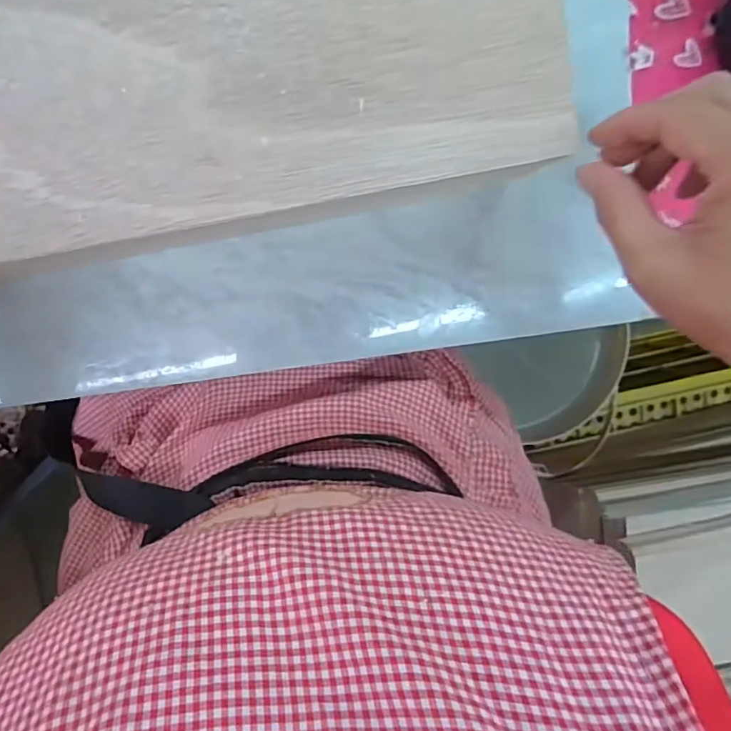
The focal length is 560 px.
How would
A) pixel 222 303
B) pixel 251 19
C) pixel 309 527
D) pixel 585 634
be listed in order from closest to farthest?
pixel 585 634 → pixel 309 527 → pixel 251 19 → pixel 222 303

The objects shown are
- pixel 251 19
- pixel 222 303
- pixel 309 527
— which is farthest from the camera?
pixel 222 303

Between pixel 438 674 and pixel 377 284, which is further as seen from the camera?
pixel 377 284

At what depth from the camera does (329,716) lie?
0.163 meters

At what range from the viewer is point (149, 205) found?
258mm

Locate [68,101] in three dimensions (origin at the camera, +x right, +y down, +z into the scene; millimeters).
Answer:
(-138, -123, 244)

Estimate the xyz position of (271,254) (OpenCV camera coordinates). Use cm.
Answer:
(-6.2, -7.2, 35.4)

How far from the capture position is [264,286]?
35.9 cm

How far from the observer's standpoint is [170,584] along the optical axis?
0.190 metres

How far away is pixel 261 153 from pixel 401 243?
0.429 feet

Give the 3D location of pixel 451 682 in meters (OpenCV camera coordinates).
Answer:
(0.024, 0.092, 0.165)

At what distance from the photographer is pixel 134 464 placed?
1.231ft

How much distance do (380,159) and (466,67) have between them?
0.057m

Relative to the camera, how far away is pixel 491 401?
1.559ft

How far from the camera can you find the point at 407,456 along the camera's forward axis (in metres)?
0.370

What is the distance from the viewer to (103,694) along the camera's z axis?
16.0 cm

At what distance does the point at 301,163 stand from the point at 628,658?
0.767 ft

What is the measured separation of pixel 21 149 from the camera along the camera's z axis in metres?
0.245

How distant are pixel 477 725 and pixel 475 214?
0.295 m

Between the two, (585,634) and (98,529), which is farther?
(98,529)

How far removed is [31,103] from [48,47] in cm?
2.7

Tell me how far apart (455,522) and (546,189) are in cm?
24.8

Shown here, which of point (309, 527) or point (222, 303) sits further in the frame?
point (222, 303)
